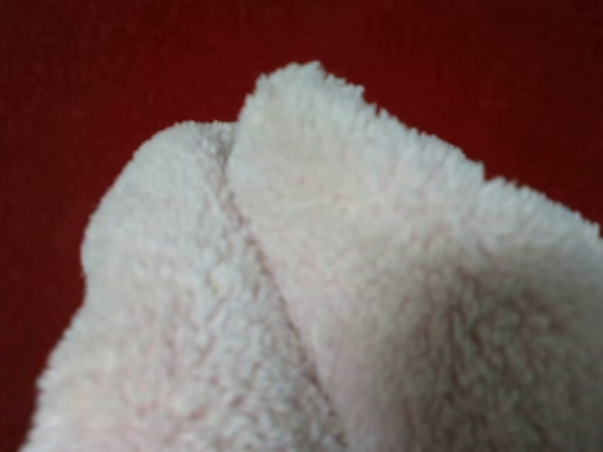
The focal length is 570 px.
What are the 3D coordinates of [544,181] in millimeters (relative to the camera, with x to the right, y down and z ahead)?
(81, -16, 190)

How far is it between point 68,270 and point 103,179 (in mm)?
31

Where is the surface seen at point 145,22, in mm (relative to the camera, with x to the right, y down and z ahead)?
(-46, -62, 171)

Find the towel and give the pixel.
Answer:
[311, 283]

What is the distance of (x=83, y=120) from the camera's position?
0.173 metres

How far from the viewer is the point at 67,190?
17.5 centimetres

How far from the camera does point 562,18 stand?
0.603 ft

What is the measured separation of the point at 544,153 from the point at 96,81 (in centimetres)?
14.4

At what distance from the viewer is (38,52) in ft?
0.555

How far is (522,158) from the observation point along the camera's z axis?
0.188m

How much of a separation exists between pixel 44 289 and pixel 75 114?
0.055 meters

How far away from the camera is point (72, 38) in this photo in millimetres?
170

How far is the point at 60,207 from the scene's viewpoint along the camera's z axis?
0.176 meters

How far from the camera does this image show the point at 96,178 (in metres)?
0.175
